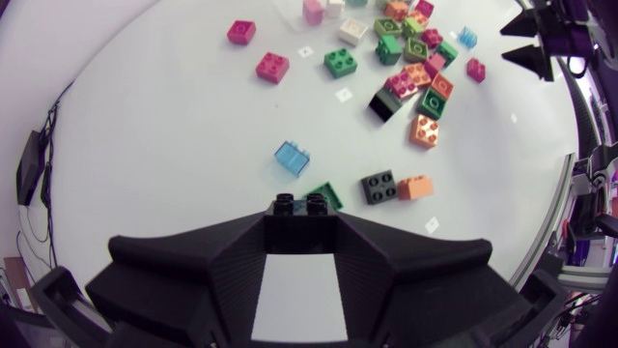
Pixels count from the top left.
Guess how far the surface at column 274, row 294 is from the lens. Use a full sentence.
The depth at the surface at column 274, row 294 is 21.7 centimeters.

In this photo, does the surface at column 159, row 179 lie less than 40 centimeters from the point the shot was taken from? Reply YES or NO.
YES

Distance of the surface at column 419, row 222 from the lens? Use a full sentence.
The camera sees the surface at column 419, row 222 at a depth of 22.9 centimeters.

